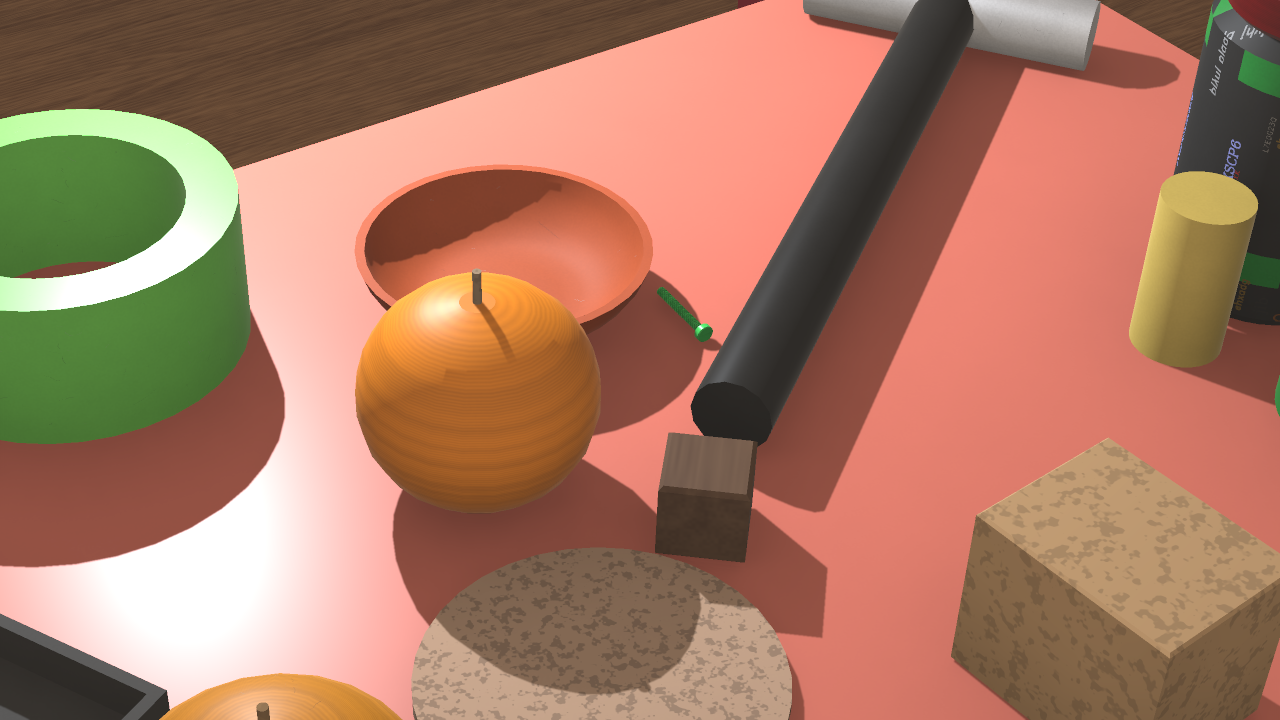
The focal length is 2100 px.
[INFO] the bowl located at 509,237 depth value: 69.1 centimetres
[INFO] depth to the bolt located at 699,328: 65.6 centimetres
[INFO] more distant: the box located at 1117,598 or the spot at 485,41: the spot at 485,41
